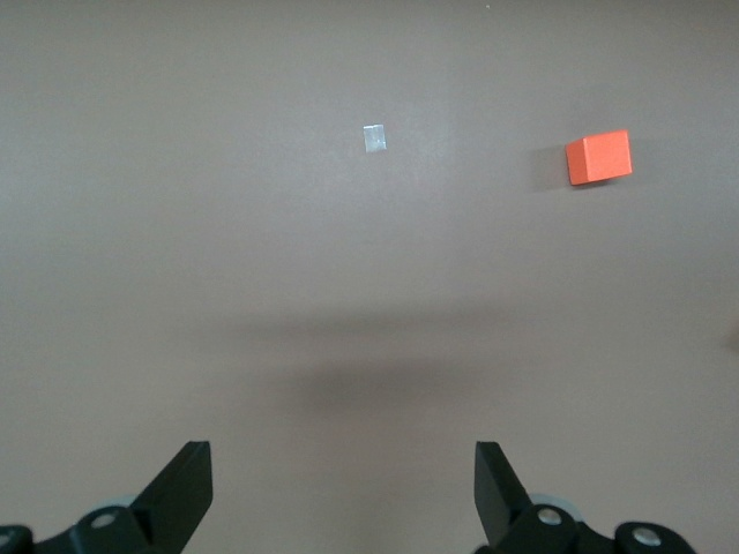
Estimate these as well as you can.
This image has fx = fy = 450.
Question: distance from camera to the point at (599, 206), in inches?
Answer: Maybe 21.4 inches.

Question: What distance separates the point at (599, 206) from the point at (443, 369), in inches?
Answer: Approximately 10.9 inches.

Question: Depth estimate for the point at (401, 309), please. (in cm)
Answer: The point at (401, 309) sits about 55.9 centimeters away.

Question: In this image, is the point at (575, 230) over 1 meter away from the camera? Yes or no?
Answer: No.

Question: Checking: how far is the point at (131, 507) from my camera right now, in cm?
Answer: About 11.5 centimeters.

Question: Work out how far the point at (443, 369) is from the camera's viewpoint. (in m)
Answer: I'd say 0.570 meters.

